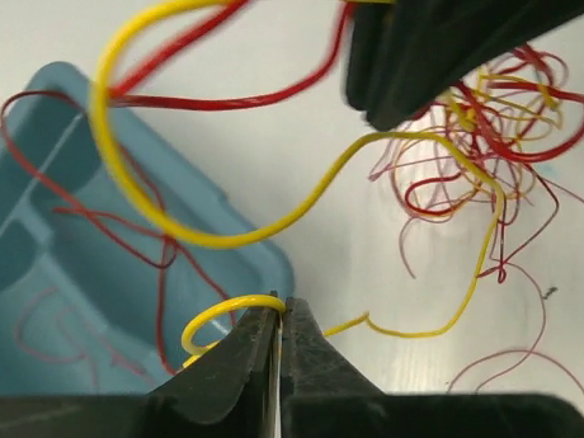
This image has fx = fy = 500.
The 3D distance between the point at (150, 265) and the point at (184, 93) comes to 6.5 inches.
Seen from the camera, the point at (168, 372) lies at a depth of 14.4 inches.
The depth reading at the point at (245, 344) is 4.0 inches.
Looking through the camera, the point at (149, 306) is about 16.3 inches away.
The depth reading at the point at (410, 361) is 13.9 inches.
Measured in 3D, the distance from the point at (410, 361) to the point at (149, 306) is 8.5 inches.
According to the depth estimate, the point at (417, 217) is 14.7 inches from the camera.
